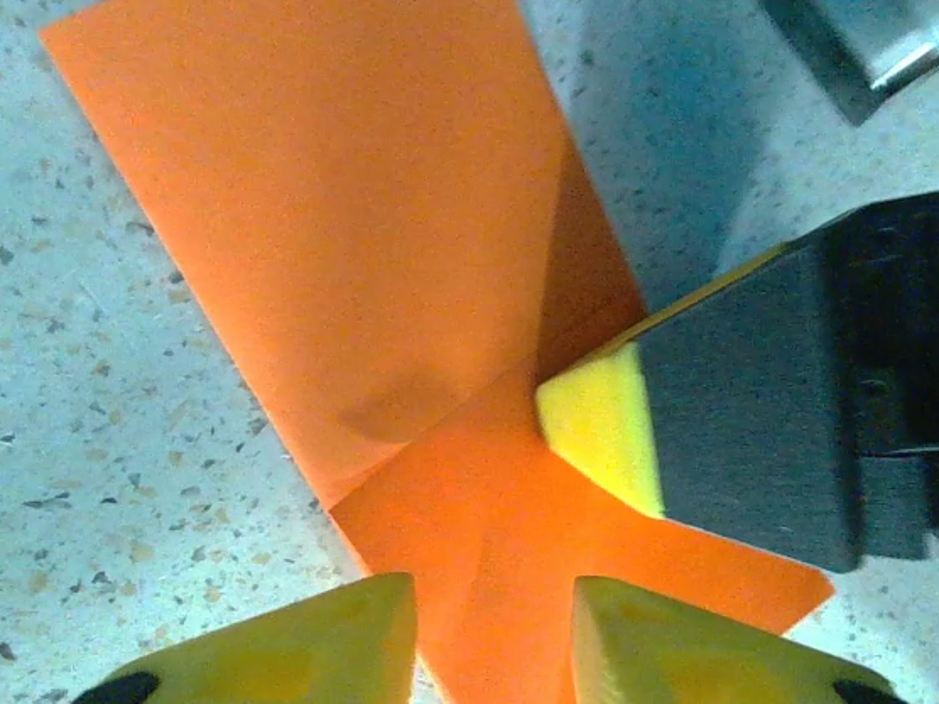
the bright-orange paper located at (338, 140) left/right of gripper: left
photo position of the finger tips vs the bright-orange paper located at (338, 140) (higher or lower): lower
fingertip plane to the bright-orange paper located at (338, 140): 7.3cm
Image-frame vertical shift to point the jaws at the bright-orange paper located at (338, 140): up
